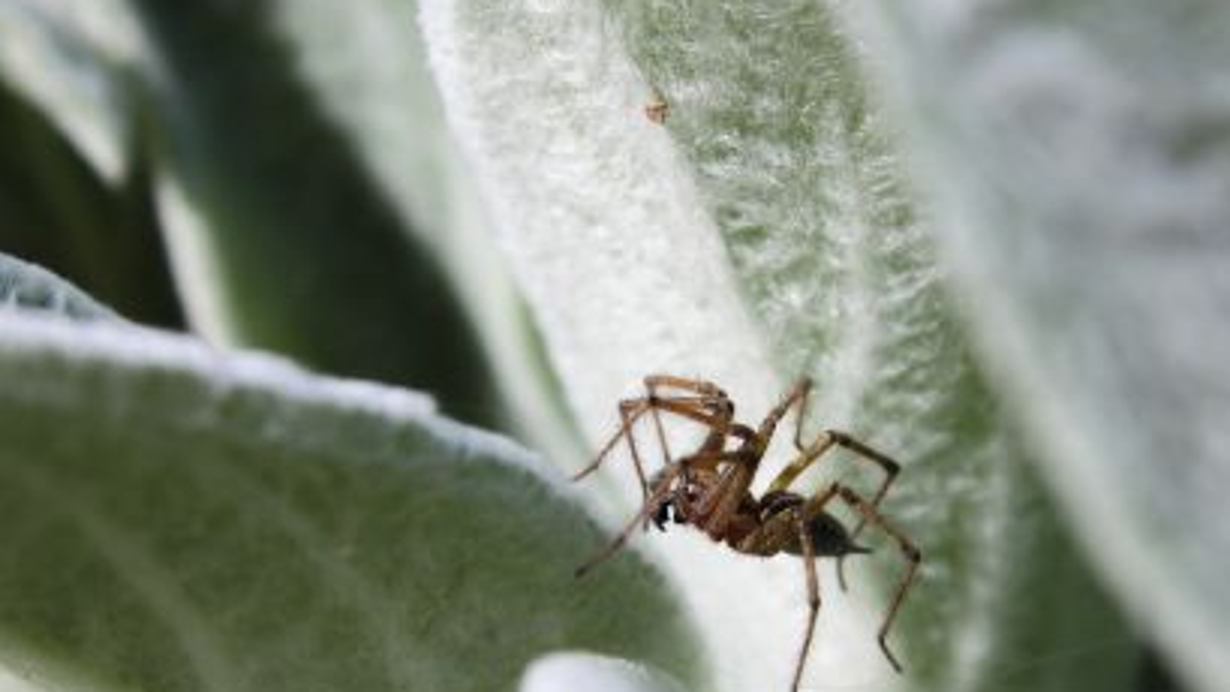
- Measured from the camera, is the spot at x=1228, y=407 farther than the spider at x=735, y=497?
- no
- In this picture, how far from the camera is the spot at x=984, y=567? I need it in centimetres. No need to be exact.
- 16 cm
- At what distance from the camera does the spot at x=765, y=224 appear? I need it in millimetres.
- 150 mm
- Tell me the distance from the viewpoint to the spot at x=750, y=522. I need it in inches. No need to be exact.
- 7 in
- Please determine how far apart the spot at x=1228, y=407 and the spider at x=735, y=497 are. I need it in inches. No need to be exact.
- 3 in
